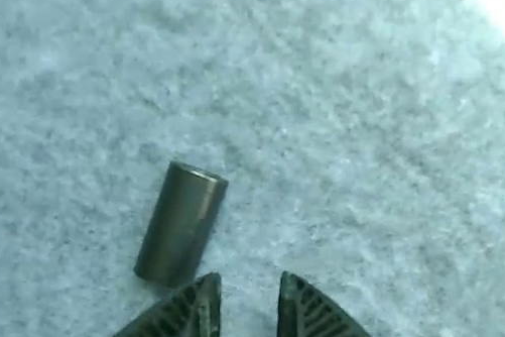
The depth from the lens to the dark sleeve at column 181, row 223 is 12 cm.
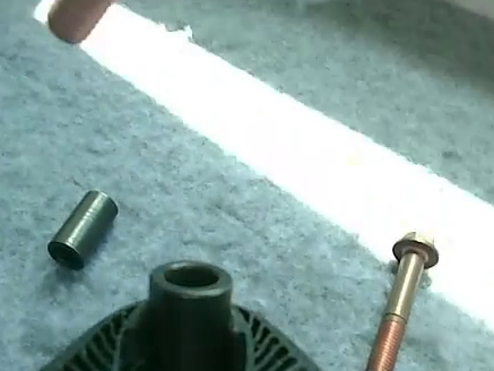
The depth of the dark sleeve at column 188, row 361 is 11 cm.
